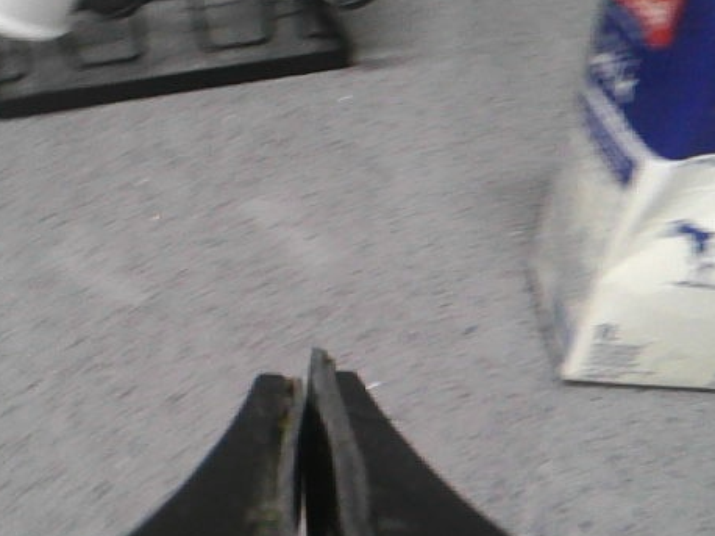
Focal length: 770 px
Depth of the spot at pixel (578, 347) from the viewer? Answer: 29.7 cm
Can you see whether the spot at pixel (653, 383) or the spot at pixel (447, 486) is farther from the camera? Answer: the spot at pixel (653, 383)
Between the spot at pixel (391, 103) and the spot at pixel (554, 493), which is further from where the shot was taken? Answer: the spot at pixel (391, 103)
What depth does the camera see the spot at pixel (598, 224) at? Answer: 27.2 cm
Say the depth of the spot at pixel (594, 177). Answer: 27.5 cm
